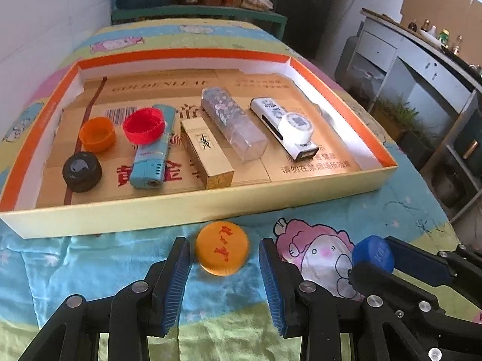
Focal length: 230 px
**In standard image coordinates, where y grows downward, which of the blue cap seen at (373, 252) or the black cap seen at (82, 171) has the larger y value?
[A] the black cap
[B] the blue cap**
[B]

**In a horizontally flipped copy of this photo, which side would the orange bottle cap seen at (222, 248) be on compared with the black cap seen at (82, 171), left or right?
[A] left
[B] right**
[A]

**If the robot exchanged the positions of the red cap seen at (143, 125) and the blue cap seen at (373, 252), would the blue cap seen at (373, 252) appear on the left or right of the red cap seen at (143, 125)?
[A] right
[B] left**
[B]

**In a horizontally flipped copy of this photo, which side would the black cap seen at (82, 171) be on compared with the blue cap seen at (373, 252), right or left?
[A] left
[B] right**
[B]

